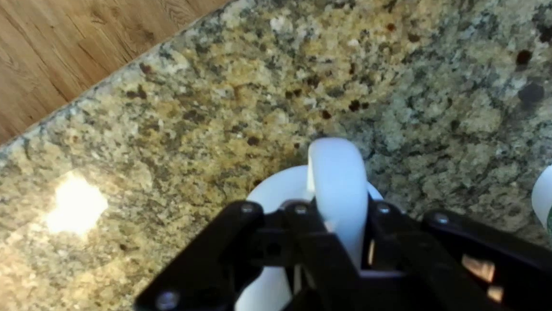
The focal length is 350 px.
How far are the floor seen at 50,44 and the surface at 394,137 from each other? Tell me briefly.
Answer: Close to 1.224 meters.
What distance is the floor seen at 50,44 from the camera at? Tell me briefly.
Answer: I'd estimate 1.093 meters.
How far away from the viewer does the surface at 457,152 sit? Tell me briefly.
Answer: Roughly 0.207 meters from the viewpoint.
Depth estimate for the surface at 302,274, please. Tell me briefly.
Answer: Looks like 0.104 meters.
